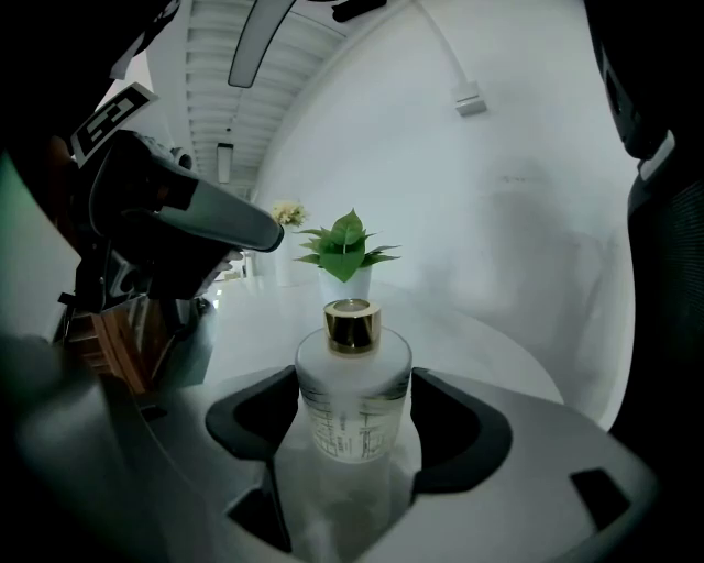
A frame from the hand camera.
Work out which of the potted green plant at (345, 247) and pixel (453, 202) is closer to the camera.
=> The potted green plant at (345, 247)
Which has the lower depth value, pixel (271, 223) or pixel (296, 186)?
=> Pixel (271, 223)
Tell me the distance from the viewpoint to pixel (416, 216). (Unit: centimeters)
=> ~51.8 centimetres
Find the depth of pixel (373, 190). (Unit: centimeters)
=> ~64.6 centimetres
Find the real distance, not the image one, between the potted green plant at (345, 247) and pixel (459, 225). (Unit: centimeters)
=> ~36.4 centimetres
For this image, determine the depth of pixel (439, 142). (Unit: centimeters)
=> ~40.3 centimetres
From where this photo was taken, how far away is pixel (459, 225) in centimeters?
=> ~41.7 centimetres
